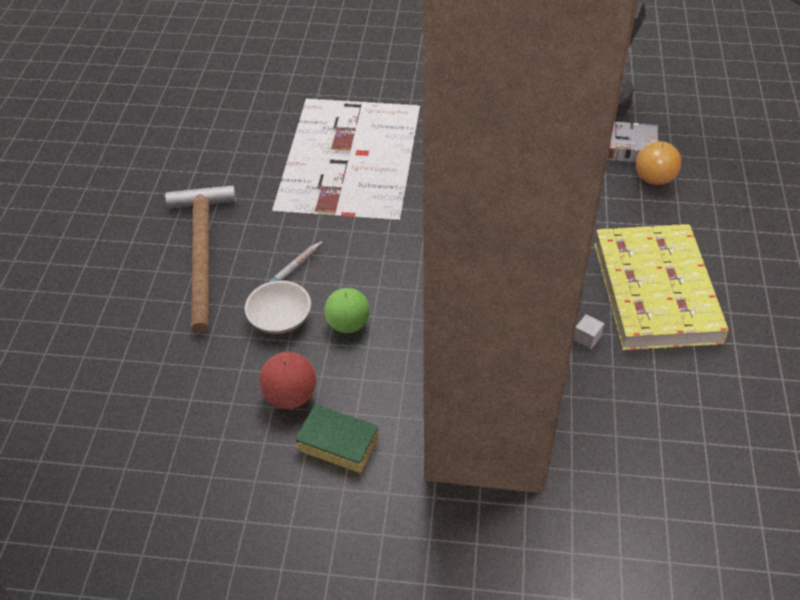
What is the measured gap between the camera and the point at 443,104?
29.96 inches

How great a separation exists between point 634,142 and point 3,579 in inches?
45.63

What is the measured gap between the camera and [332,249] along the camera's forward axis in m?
1.49

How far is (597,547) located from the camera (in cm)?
114.9

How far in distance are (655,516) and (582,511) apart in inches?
3.54

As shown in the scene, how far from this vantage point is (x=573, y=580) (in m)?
1.12

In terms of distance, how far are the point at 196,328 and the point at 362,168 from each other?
0.43 meters

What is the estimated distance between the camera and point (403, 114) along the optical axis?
170.6 centimetres

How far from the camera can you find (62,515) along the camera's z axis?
1.19m

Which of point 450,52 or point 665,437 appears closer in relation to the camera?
point 450,52

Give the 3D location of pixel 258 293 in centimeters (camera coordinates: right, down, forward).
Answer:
(-21.0, -1.0, 140.1)

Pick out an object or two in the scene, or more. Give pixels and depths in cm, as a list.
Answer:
- sponge (337, 438): 122.5 cm
- box (630, 140): 160.3 cm

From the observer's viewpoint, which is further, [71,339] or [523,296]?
[71,339]

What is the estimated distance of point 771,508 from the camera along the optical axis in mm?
1179

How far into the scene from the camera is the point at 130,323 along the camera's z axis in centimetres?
139.7

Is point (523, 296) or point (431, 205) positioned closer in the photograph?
point (431, 205)

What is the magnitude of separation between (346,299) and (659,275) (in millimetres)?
465

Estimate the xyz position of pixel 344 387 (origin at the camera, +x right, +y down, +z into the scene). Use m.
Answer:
(-0.077, 0.122, 1.313)
